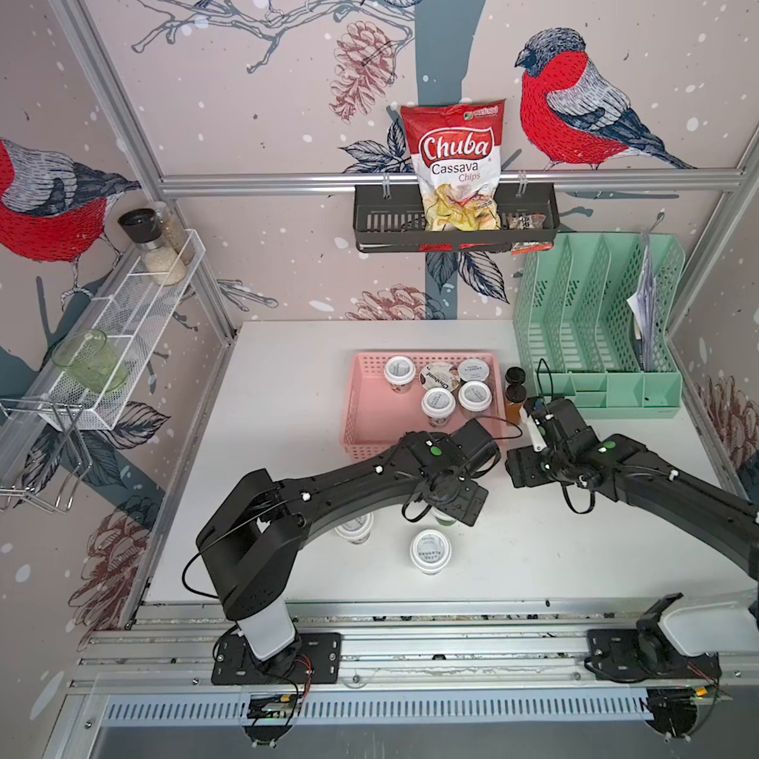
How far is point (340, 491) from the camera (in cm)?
50.3
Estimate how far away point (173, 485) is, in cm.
100.8
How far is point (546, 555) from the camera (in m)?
0.859
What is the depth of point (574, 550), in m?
0.868
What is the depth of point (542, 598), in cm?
82.6
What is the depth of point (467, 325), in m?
1.247
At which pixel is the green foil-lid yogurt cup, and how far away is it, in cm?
(470, 370), 106.3 cm
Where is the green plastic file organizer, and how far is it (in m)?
(591, 314), 1.121 m
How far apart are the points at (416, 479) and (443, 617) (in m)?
0.396
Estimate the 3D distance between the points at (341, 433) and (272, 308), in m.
0.479
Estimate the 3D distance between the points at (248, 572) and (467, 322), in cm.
91.4
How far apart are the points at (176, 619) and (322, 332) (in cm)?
70.3
